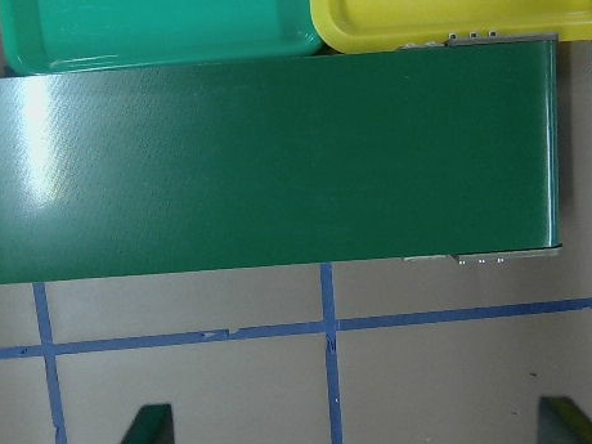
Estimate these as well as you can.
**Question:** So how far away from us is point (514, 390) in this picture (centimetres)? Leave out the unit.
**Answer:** 53.4

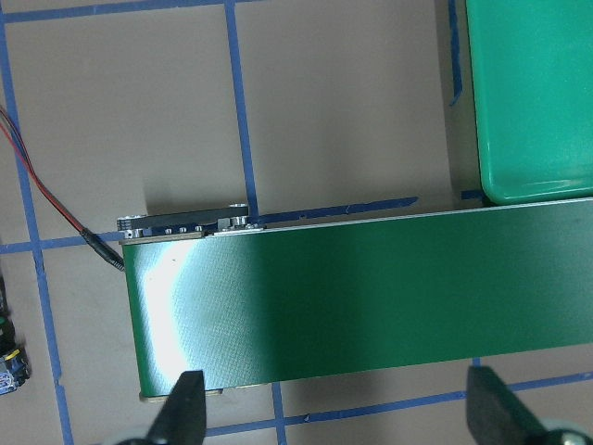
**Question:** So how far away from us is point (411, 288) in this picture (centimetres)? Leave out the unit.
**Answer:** 42.6

